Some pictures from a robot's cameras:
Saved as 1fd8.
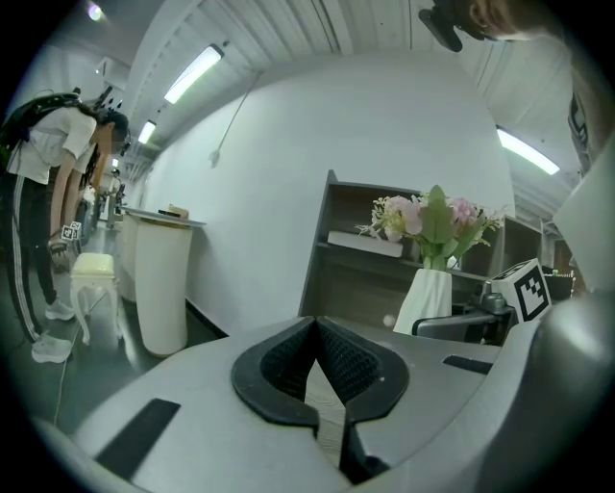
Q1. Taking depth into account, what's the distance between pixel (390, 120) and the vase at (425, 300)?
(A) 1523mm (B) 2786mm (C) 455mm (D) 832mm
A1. (D) 832mm

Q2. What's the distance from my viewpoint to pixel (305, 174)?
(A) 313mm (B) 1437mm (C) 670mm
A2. (C) 670mm

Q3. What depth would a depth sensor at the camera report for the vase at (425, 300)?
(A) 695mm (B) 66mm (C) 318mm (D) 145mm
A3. (D) 145mm

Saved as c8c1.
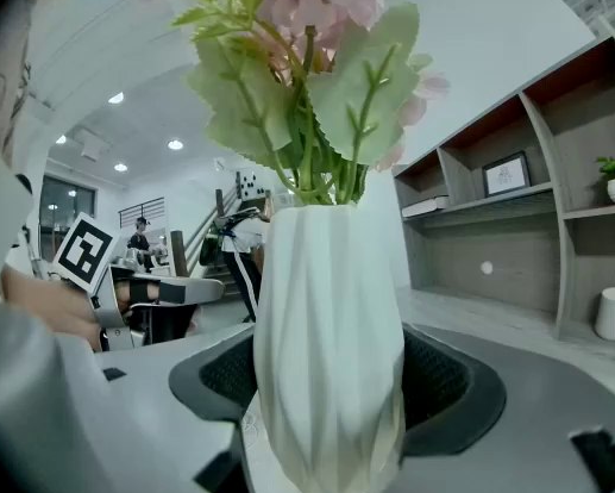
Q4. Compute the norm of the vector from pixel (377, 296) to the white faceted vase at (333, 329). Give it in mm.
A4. 21mm.

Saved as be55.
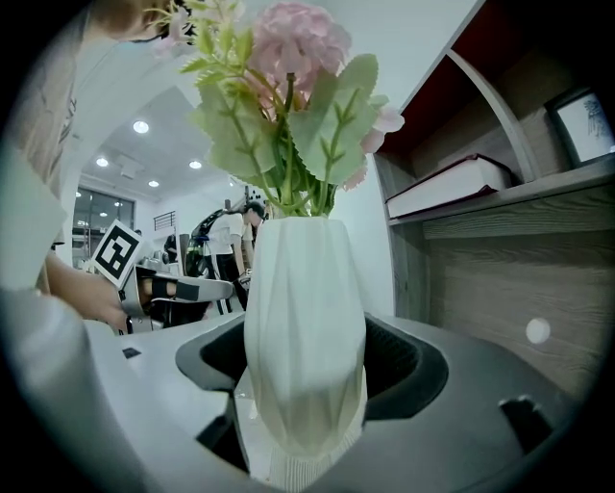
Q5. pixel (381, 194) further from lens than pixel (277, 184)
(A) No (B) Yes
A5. (B) Yes

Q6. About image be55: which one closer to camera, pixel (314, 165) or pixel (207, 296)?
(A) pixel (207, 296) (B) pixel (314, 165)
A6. (B) pixel (314, 165)

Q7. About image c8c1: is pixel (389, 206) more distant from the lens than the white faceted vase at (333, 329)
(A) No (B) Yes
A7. (B) Yes

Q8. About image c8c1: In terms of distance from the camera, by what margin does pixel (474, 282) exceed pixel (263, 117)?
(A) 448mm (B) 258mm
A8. (A) 448mm

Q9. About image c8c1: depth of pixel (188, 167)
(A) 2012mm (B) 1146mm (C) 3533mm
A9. (C) 3533mm

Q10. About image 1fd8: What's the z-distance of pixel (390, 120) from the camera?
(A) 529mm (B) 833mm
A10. (A) 529mm

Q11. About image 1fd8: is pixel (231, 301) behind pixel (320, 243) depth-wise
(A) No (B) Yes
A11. (B) Yes

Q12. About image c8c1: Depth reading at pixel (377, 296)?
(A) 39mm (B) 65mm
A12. (B) 65mm

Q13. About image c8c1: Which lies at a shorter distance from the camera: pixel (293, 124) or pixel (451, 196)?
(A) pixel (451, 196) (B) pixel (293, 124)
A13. (B) pixel (293, 124)

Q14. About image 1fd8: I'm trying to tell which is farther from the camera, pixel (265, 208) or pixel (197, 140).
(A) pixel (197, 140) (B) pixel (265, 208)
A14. (A) pixel (197, 140)

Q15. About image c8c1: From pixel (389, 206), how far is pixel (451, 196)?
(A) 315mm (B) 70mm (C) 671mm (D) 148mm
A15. (C) 671mm

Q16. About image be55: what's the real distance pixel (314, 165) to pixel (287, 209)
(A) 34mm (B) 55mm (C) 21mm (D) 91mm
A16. (A) 34mm

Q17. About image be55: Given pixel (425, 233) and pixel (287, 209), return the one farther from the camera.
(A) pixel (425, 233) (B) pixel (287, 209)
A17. (A) pixel (425, 233)

